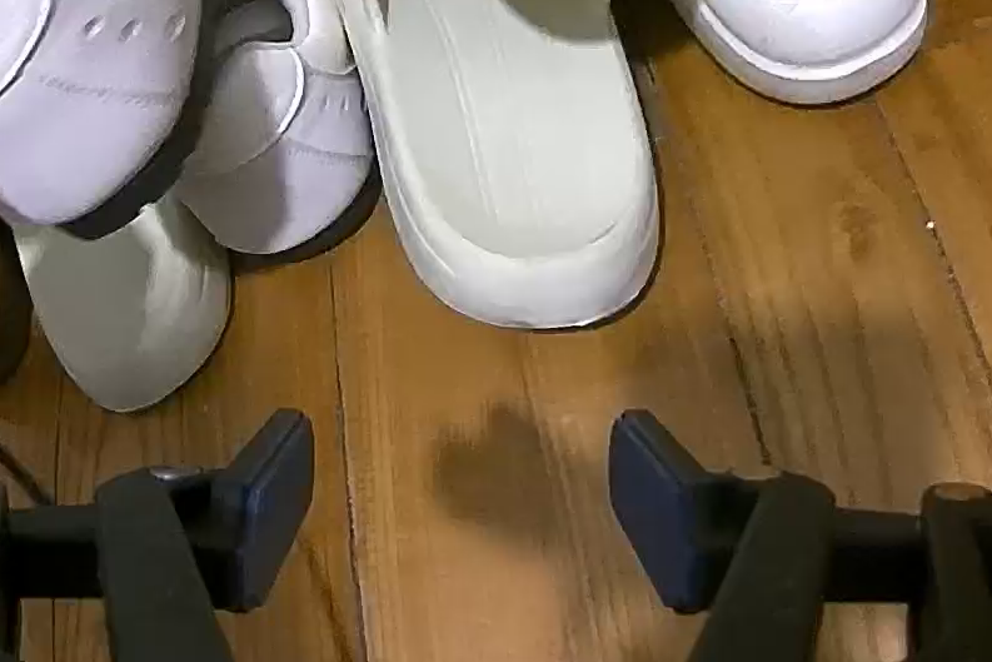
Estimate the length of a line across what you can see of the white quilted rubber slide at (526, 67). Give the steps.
True span ≈ 8.8 cm
Edges: (367, 97), (620, 50)
Apparent span = √((620 − 367)² + (97 − 50)²) = 257 px
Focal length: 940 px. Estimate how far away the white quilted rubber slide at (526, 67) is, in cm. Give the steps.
Depth = focal length × true span / apparent span = 940 × 8.8 / 257 = 32.2 cm
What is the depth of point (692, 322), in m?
0.290
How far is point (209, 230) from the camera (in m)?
0.345
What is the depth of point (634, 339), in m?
0.294
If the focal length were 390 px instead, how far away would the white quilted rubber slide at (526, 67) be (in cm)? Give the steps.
Depth = focal length × true span / apparent span = 390 × 8.8 / 257 = 13.4 cm
